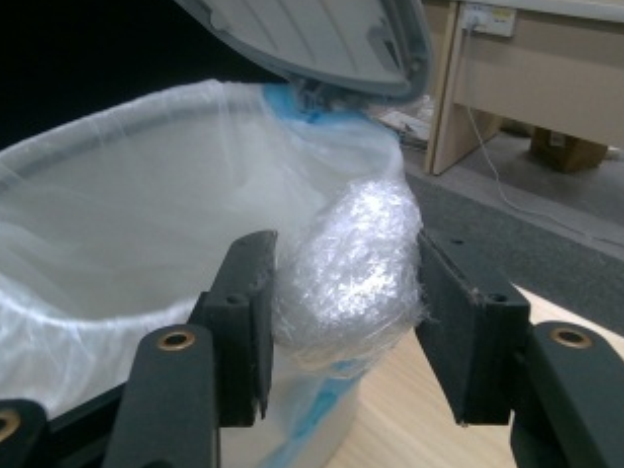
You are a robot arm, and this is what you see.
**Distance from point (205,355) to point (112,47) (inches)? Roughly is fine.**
40

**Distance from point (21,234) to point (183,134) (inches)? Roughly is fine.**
5

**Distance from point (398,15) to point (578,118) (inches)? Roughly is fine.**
59

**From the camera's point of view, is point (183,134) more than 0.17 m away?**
Yes.

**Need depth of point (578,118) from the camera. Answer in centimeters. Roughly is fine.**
139

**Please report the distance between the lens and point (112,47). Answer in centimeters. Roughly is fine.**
91

